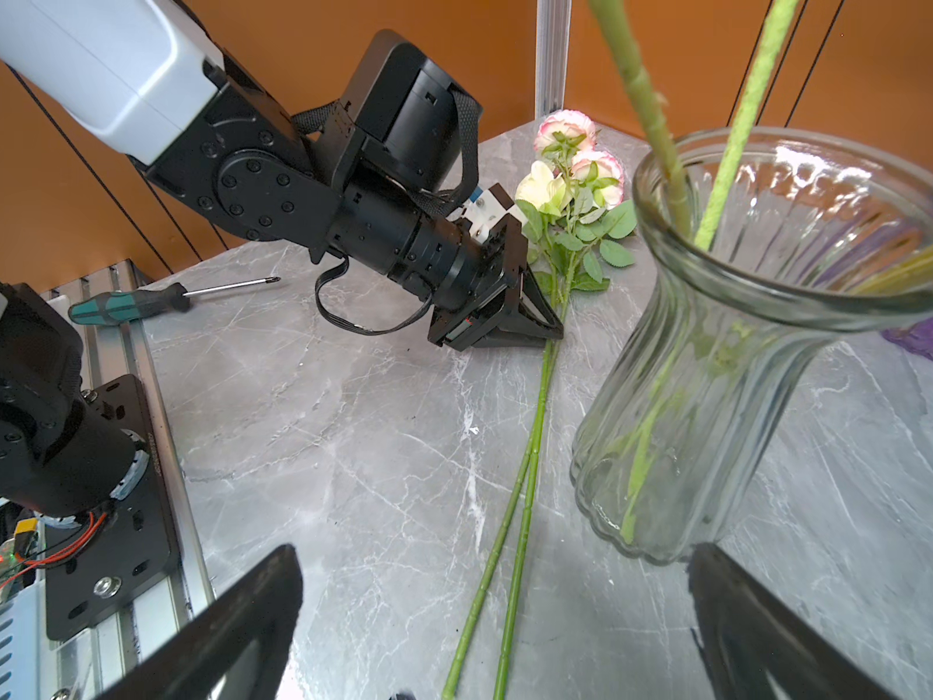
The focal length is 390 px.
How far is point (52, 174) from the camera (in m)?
0.422
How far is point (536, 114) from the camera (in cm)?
79.3
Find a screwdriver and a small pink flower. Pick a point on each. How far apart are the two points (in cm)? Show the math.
Screwdriver: pixel (113, 307), depth ≈ 40.6 cm
Small pink flower: pixel (572, 122), depth ≈ 48.7 cm
Difference across the image ≈ 53.8 cm
Depth difference = 48.7 - 40.6 = 8.1 cm
Distance = sqrt(difference across the image^2 + depth difference^2) = sqrt(53.8^2 + 8.1^2) = 54.4 cm
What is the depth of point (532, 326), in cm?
31.1
